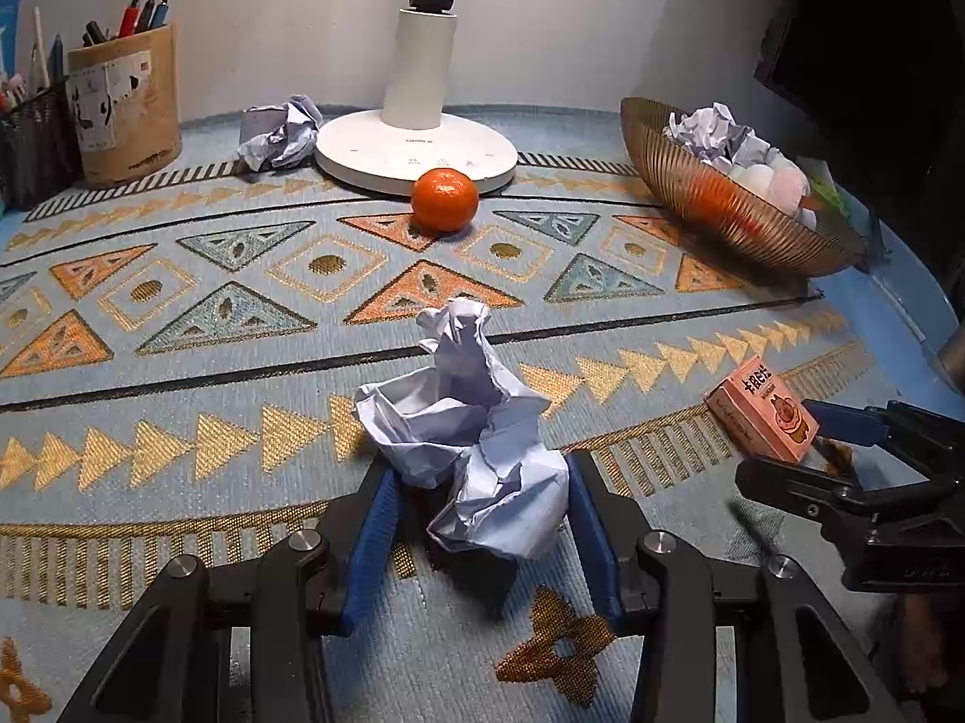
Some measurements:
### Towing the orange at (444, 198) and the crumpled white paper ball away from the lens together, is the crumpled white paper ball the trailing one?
yes

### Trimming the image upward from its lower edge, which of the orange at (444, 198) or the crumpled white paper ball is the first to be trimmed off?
the crumpled white paper ball

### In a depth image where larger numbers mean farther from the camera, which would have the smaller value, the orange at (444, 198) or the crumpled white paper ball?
the crumpled white paper ball

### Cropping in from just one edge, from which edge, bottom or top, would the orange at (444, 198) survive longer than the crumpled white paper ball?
bottom

